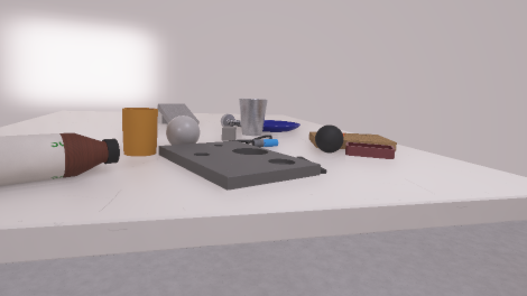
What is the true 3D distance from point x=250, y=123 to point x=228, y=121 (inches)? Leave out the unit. 4.9
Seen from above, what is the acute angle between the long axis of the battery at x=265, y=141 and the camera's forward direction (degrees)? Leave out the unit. 62
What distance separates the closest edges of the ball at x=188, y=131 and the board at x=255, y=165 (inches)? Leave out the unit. 0.3
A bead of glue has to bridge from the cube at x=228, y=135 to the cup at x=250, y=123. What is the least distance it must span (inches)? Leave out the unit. 2.5
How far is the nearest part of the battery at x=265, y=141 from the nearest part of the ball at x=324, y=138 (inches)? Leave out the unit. 2.8
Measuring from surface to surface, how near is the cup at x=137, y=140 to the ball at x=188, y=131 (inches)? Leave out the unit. 0.9
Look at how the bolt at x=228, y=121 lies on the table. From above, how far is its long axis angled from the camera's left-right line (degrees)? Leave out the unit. 52
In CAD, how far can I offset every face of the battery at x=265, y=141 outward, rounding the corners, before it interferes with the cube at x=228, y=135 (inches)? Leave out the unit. 2.6
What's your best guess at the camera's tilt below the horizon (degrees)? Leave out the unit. 10
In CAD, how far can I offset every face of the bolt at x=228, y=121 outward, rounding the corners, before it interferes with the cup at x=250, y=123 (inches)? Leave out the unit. 0.8
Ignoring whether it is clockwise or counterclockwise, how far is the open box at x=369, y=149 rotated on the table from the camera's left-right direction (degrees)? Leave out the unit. 15
